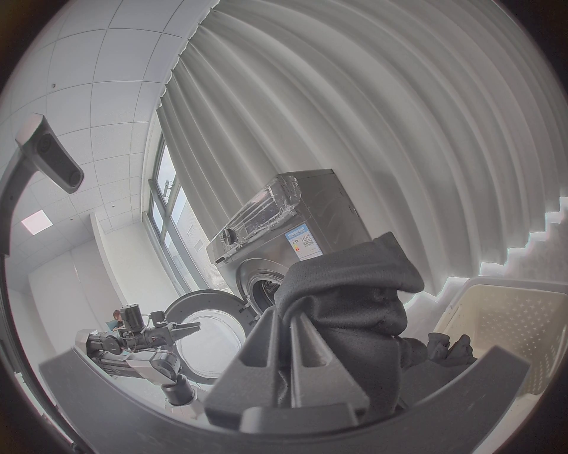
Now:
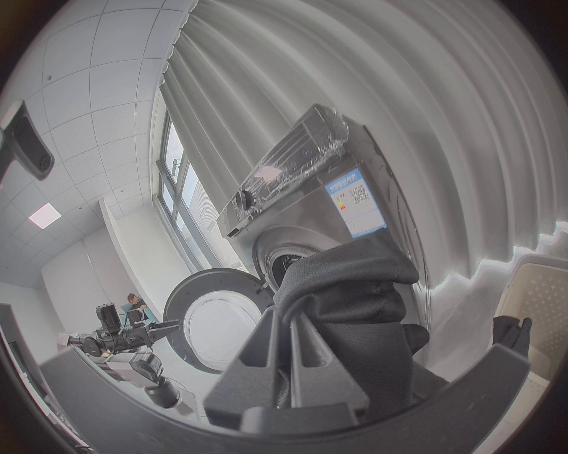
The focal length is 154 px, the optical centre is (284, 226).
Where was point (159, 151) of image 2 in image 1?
[152, 170]
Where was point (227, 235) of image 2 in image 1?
[215, 261]
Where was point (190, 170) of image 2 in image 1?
[181, 193]
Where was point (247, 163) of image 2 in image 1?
[234, 194]
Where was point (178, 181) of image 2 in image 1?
[169, 201]
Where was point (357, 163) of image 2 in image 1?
[305, 219]
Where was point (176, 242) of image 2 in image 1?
[163, 261]
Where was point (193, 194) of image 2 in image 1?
[181, 213]
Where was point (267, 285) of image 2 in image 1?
[249, 305]
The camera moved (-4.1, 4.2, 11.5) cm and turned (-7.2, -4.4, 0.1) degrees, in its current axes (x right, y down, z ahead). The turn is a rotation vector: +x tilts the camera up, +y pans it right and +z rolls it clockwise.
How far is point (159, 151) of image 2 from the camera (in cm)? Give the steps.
Same point in image 1: (152, 170)
Lens distortion: too large to triangulate
Depth by eye ≈ 219.1 cm
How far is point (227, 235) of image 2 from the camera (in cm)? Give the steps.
Same point in image 1: (215, 261)
Lens distortion: small
With the camera's turn undone = (215, 261) rotated by (7.2, 4.4, -0.1) degrees = (230, 240)
Shift in y = 240 - 235 = 5 px, too small to triangulate
Depth by eye ≈ 58.6 cm
